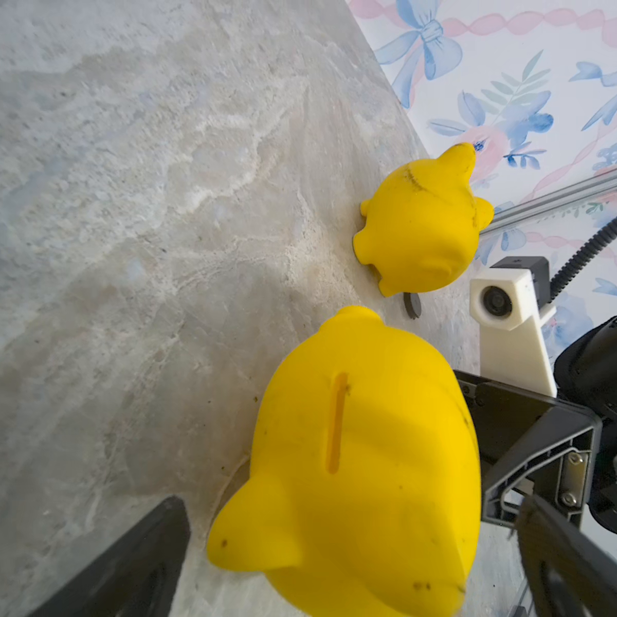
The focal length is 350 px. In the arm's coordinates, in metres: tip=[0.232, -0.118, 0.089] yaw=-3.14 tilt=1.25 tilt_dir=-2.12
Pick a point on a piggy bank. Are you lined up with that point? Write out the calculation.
Piggy bank: at (425, 215)
Spot straight below the gripper: (354, 509)
Offset right in the image: about 0.113 m
Offset up in the image: about 0.190 m
Image right, in the arm's axes = (cos(yaw), sin(yaw)) = (cos(-3.14), sin(-3.14)) = (-1.000, -0.002)
Image up, in the arm's axes = (-sin(yaw), cos(yaw)) = (0.002, -1.000)
Move = offset right * image right + offset up * image up = 0.113 * (-1.000, -0.002) + 0.190 * (0.002, -1.000) = (-0.113, -0.190) m
Target = tip + move = (0.232, -0.118) + (-0.113, -0.190) = (0.119, -0.308) m
Distance to move = sqrt((-0.113)^2 + (-0.190)^2) = 0.221 m
Lined up (within 0.02 m)? 0.221 >= 0.02, so no
